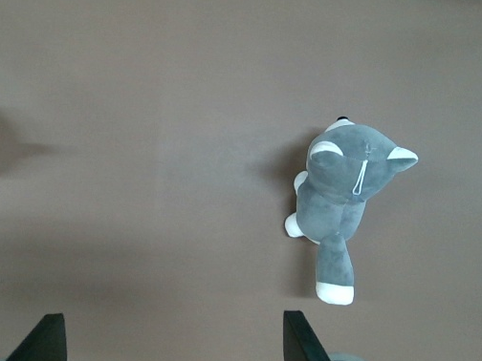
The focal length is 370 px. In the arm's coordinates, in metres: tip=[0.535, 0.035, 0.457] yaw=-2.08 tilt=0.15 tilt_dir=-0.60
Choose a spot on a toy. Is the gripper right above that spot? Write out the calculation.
Toy: at (353, 160)
Spot straight below the gripper: (187, 229)
Error right in the image ≈ 0.220 m
Error up in the image ≈ 0.099 m
Image right, in the arm's axes = (cos(yaw), sin(yaw)) = (cos(-2.08), sin(-2.08)) = (-0.487, -0.873)
Image up, in the arm's axes = (-sin(yaw), cos(yaw)) = (0.873, -0.487)
Move = error right · image right + error up · image up = 0.220 · (-0.487, -0.873) + 0.099 · (0.873, -0.487) = (-0.021, -0.240) m
Goal = tip + move = (0.535, 0.035) + (-0.021, -0.240) = (0.514, -0.205) m
Length of the move = √((-0.021)² + (-0.240)²) = 0.241 m
Lined up (within 0.02 m)? 0.241 ≥ 0.02, so no
